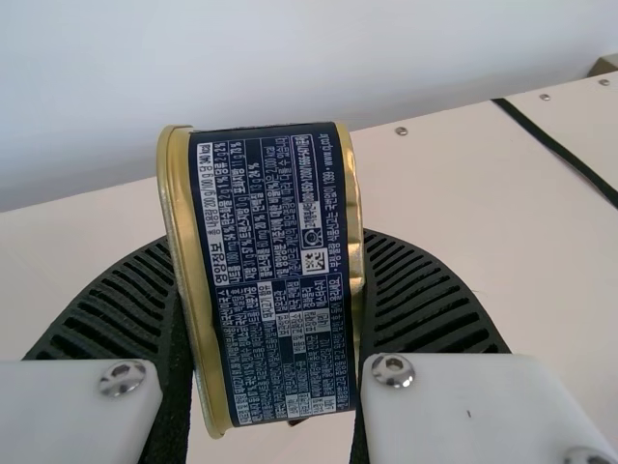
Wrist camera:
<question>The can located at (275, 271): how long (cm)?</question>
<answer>8.0 cm</answer>
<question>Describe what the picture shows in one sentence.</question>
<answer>A gripper with black ribbed pads and white fingers holds a gold-edged can with a dark blue printed label above a white surface.</answer>
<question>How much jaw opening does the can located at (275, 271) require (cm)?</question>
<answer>4.7 cm</answer>
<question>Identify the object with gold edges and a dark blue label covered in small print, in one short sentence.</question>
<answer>It is a metal food can.</answer>
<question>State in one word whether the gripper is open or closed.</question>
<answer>Open</answer>
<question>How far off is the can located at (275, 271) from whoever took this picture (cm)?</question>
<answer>9.5 cm</answer>
